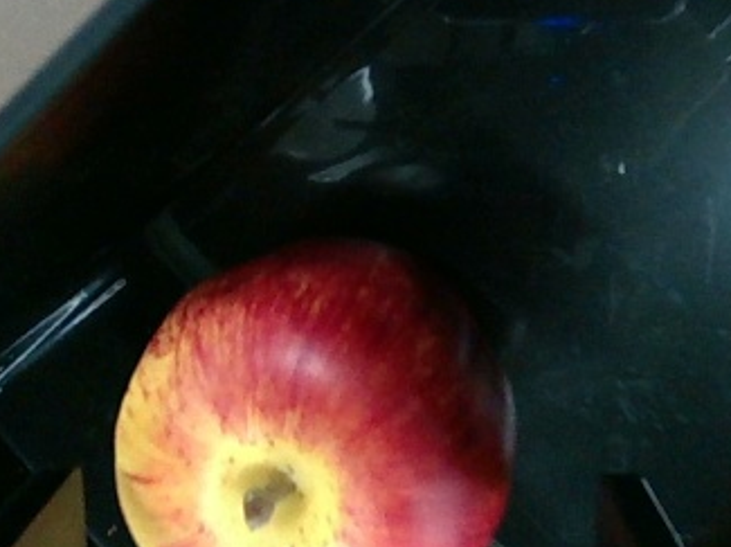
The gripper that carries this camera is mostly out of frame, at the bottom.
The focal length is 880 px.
Prompt: You're looking through the wrist camera. How would you move to aim straight at the apple at <313, 419>? Reply in plain English.
Response: Aligning the claw with the apple at <313, 419> in the gripper's own frame takes 0.2 cm to the left and 2.8 cm up.

Prompt: depth of the apple at <313, 419>
Reply in plain English.
Response: The distance from the camera to the apple at <313, 419> comes out to 13.9 cm.

